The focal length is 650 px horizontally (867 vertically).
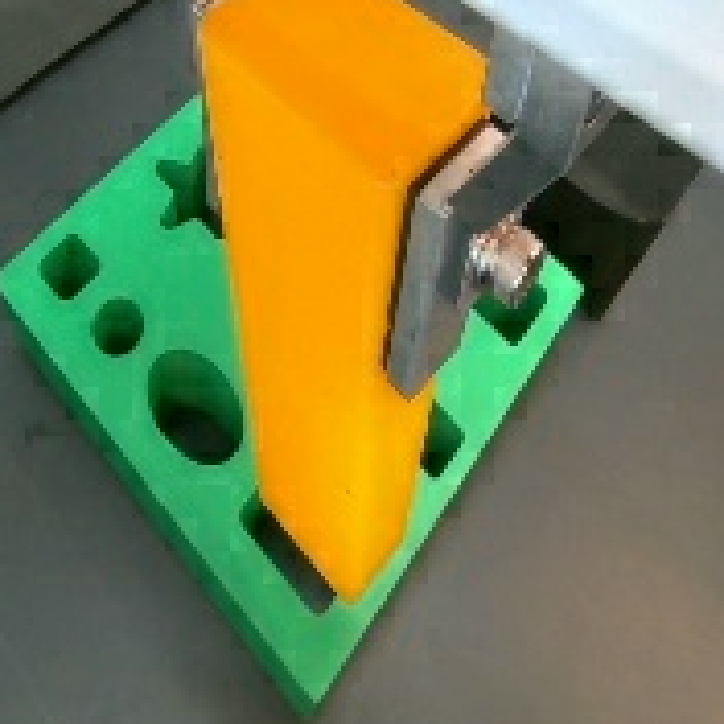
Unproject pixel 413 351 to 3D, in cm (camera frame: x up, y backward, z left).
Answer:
(0.1, -13.2, -1.0)

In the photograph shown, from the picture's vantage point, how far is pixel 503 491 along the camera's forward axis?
379 mm

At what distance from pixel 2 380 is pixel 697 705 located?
1.316ft

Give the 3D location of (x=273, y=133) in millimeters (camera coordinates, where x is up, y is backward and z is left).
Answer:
(33, -124, 17)

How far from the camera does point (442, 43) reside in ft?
0.411

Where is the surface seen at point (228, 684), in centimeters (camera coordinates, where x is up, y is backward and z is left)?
(-12.1, -31.2, 6.6)

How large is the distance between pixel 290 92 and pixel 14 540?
28.3 cm

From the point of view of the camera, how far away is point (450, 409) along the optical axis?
0.335 meters

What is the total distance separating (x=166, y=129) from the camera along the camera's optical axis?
37.3 centimetres

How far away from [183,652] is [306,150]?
0.824ft

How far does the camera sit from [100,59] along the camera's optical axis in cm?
45.4

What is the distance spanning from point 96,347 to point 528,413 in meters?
0.251

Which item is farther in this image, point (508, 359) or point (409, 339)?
point (508, 359)

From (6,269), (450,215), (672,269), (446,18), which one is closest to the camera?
(450,215)

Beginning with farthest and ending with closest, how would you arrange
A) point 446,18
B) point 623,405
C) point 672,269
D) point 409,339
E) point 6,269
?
point 446,18, point 672,269, point 623,405, point 6,269, point 409,339

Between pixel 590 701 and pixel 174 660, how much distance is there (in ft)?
0.700

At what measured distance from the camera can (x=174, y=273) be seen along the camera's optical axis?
0.337 metres

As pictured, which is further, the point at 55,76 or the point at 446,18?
the point at 446,18

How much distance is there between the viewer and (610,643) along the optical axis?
1.166 ft

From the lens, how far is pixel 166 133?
1.220ft

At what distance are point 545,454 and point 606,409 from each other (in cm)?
4.9

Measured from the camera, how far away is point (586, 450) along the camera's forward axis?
398mm

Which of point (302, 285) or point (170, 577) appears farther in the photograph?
point (170, 577)
